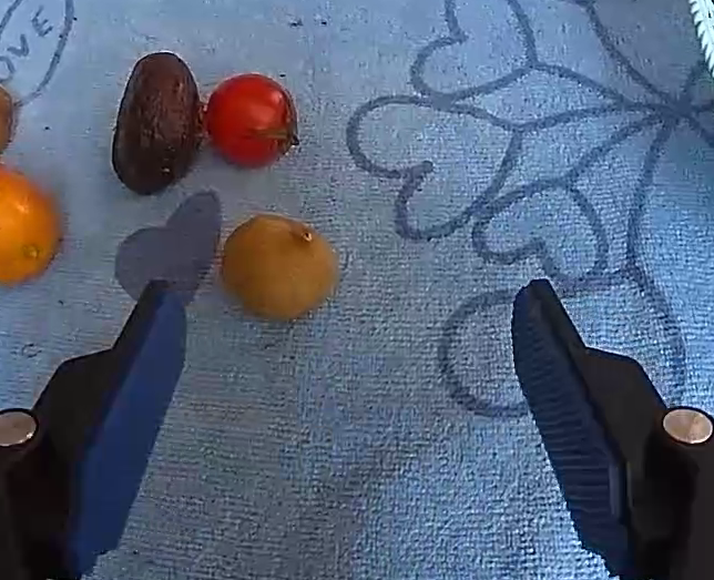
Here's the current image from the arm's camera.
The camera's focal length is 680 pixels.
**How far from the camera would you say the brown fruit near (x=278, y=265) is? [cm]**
16 cm.

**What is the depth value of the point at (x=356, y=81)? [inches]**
8 in.

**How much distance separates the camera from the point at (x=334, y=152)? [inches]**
8 in.

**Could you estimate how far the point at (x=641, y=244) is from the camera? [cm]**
17 cm.

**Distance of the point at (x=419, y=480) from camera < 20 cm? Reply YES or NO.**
YES.

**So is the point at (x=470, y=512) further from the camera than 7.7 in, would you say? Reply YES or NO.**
NO.

